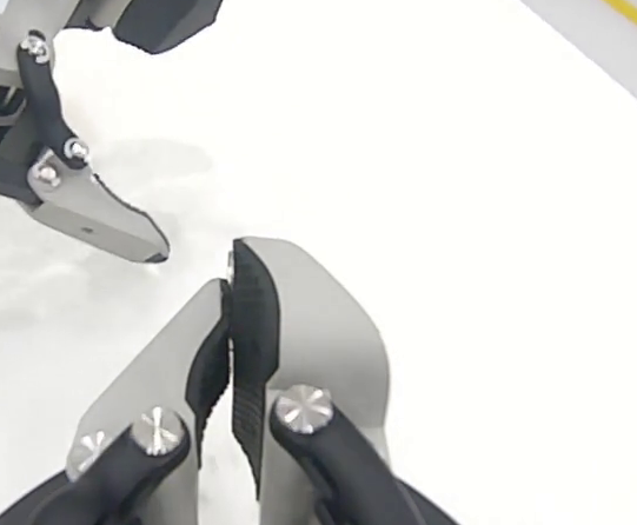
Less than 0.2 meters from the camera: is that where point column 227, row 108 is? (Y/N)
N
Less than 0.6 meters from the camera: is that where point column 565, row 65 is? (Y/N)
Y
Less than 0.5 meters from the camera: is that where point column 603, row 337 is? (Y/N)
Y
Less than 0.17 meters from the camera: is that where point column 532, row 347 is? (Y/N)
N
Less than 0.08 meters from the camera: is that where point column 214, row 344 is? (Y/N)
N
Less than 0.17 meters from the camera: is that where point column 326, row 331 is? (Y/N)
Y
